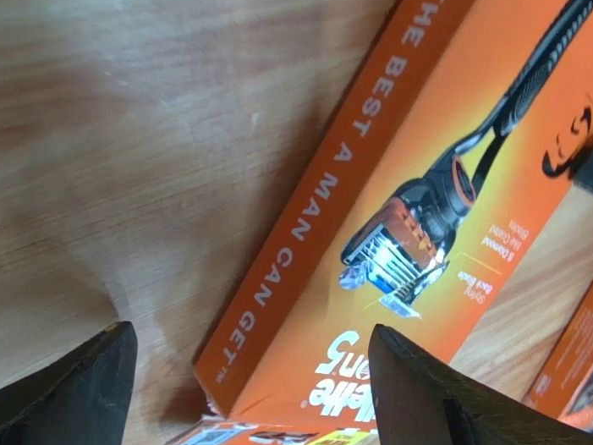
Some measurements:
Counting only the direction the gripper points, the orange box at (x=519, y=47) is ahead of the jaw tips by 6.4 centimeters.
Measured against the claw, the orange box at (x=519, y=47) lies right.
